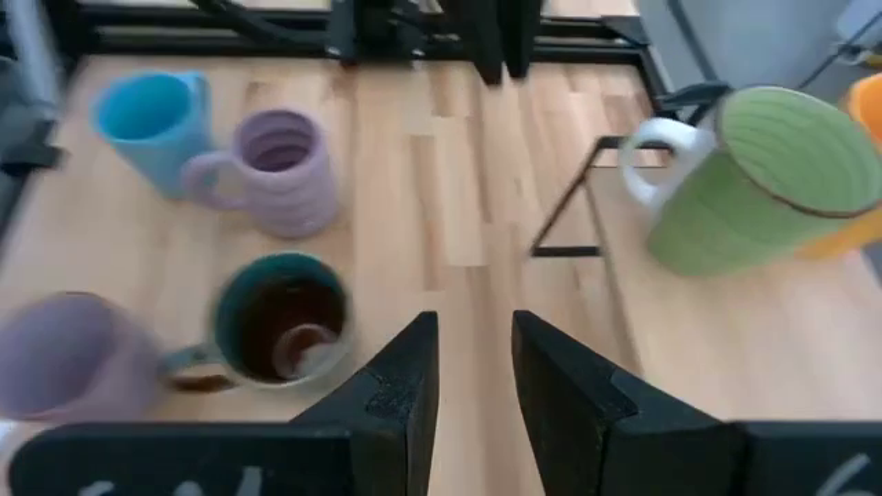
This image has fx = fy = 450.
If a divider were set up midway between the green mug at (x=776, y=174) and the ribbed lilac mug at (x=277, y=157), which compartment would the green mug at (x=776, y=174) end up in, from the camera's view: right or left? right
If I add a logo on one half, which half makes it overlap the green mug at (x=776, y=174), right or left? right
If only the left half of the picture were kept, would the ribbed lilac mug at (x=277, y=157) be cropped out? no
